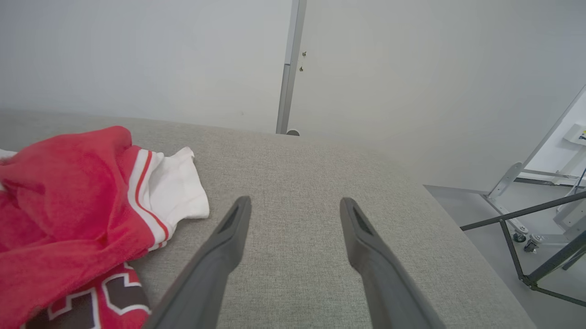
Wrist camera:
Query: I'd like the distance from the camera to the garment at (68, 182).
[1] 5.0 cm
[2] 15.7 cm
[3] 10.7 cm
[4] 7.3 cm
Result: 2
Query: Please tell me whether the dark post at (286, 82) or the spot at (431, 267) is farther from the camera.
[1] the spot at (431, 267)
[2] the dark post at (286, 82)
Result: 2
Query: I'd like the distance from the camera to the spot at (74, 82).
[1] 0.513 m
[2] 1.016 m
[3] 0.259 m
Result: 1
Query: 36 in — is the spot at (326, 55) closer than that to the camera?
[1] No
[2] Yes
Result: 2
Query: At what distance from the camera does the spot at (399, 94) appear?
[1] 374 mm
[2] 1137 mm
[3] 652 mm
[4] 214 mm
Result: 3
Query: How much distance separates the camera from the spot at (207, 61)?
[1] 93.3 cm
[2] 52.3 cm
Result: 2
